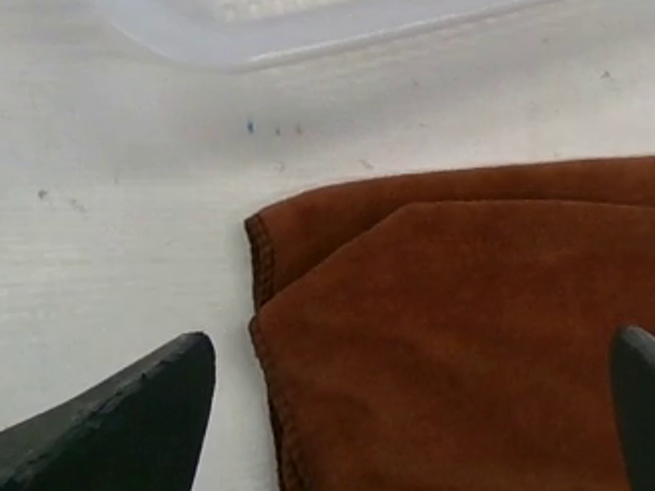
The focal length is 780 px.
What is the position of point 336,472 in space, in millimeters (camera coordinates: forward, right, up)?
(281, 4, -80)

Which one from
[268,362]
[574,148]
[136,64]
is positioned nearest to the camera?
[268,362]

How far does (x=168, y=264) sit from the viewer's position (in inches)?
11.81

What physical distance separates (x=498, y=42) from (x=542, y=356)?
5.32 inches

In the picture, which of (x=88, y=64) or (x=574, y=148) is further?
(x=574, y=148)

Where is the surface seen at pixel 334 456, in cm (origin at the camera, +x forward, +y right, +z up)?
(28.2, 0.3, -7.5)

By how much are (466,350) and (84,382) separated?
137 mm

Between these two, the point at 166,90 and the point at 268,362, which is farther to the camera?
the point at 166,90

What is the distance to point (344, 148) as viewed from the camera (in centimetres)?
31.4

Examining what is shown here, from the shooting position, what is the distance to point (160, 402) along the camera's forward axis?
125mm

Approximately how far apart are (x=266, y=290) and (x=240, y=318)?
15 mm

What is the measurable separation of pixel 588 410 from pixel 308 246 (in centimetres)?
12.7

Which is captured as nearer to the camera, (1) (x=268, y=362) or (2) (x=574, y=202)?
(1) (x=268, y=362)

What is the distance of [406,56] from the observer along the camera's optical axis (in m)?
0.32

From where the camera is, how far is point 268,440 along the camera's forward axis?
0.975 feet

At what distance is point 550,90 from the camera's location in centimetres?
32.9

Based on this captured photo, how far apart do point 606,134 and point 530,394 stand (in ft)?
0.40

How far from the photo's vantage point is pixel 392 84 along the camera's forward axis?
1.047 ft

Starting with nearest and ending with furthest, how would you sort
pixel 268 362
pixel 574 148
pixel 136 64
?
1. pixel 268 362
2. pixel 136 64
3. pixel 574 148

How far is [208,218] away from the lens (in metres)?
0.30

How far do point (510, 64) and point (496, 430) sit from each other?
0.503 ft

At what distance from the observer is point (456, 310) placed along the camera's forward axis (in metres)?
0.30

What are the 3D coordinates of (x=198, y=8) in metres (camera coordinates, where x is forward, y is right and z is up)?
(0.311, -0.049, 0.092)
